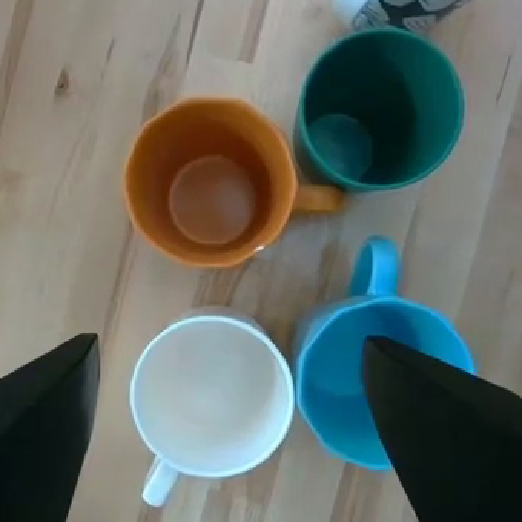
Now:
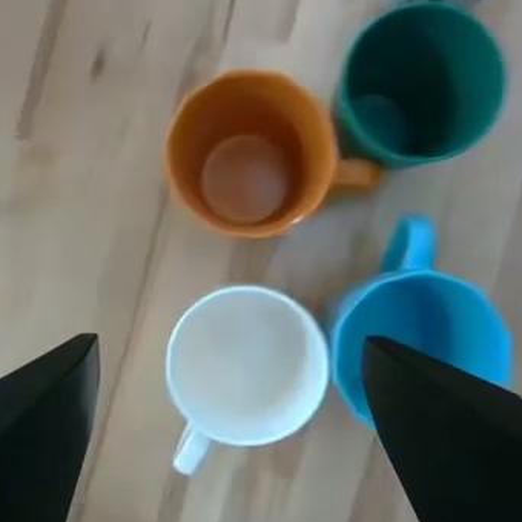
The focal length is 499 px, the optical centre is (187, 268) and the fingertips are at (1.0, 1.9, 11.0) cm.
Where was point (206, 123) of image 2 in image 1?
[165, 151]
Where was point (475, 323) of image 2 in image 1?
[441, 350]
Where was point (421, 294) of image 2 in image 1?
[387, 319]
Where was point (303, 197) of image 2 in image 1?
[270, 219]
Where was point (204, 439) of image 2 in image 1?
[171, 472]
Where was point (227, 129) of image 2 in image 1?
[192, 152]
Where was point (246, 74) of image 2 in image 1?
[205, 101]
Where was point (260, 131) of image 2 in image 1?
[225, 152]
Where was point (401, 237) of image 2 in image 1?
[365, 263]
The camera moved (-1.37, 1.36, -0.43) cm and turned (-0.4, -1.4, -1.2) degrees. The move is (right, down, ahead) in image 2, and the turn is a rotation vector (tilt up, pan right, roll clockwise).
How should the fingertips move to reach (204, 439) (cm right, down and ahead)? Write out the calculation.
Same point in image 1: (171, 472)
Lens distortion: small
Corrected for the turn = (171, 472) rotated by (0.4, 1.4, 1.2) degrees = (179, 468)
Disparity in y = 468 − 439 = 29 px
Pixels from centre = 468 − 268 = 200 px
Depth = (focal length × move down − pixels from centre × move ahead) / disparity = (499 × 1.36 − 200 × (-0.43)) / 29 = (678.64 − (-86)) / 29 = 764.64 / 29 = 26.4 cm
Right of the camera = (x − centre x) × depth / focal length = (204 − 187) × 26.4 / 499 = 0.9 cm
Down from the camera = (y − centre y) × depth / focal length = (439 − 268) × 26.4 / 499 = 9.0 cm
Offset = (right, down, depth) − fingertips = (0.9, 9.0, 26.4) − (1.0, 1.9, 11.0) = (-0.1, 7.1, 15.4) cm
Between the fingers? no
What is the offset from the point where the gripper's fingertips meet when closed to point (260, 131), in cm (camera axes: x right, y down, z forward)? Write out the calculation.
Same point in image 1: (225, 152)
Lens distortion: small
Corrected for the turn = (225, 152) rotated by (0.4, 1.4, 1.2) degrees = (240, 149)
Disparity in x = 240 − 260 = -20 px
Pixels from centre = 240 − 187 = 53 px
Depth = (focal length × move right − pixels from centre × move ahead) / disparity = (499 × (-1.37) − 53 × (-0.43)) / (-20) = (-683.63 − (-22.79)) / (-20) = -660.84 / (-20) = 33.0 cm
Right of the camera = (x − centre x) × depth / focal length = (260 − 187) × 33.0 / 499 = 4.8 cm
Down from the camera = (y − centre y) × depth / focal length = (131 − 268) × 33.0 / 499 = -9.1 cm
Offset = (right, down, depth) − fingertips = (4.8, -9.1, 33.0) − (1.0, 1.9, 11.0) = (3.8, -11.0, 22.0) cm
Between the fingers? no
